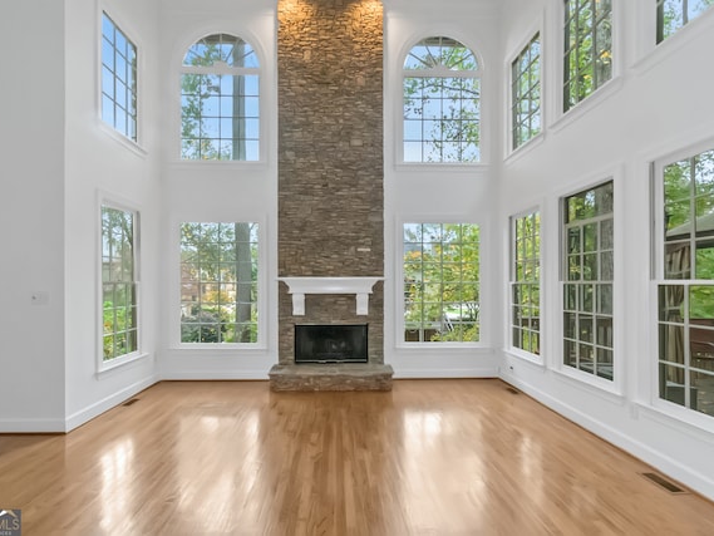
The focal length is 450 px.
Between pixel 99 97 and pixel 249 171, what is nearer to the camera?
pixel 99 97

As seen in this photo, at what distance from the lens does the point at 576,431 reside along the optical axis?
416cm

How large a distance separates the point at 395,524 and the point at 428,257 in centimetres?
442

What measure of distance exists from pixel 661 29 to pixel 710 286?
6.46 ft

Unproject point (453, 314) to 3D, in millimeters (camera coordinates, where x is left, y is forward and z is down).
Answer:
(-1387, 6564, 670)

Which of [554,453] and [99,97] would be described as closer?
[554,453]

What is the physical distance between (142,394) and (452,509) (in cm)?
421

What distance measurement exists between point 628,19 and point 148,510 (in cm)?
497

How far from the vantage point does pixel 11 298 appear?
3971mm

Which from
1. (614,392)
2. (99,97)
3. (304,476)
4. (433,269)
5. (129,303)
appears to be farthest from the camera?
(433,269)

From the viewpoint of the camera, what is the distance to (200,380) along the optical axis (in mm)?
6201

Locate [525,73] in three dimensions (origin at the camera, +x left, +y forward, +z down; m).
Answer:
(-2.14, 5.83, -2.48)

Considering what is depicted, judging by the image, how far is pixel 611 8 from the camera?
3977mm

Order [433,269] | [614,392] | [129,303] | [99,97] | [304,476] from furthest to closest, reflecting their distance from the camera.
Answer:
[433,269] → [129,303] → [99,97] → [614,392] → [304,476]

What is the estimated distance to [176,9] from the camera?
20.6 ft

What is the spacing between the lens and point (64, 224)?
4.04m

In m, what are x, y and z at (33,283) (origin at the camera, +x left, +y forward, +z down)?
(2.93, 4.00, 0.14)

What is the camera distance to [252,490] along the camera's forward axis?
9.49 feet

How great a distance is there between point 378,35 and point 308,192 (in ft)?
7.99

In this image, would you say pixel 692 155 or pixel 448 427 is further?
pixel 448 427

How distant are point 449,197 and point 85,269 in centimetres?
467

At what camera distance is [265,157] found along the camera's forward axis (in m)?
6.39

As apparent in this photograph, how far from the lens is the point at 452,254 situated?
21.6 ft
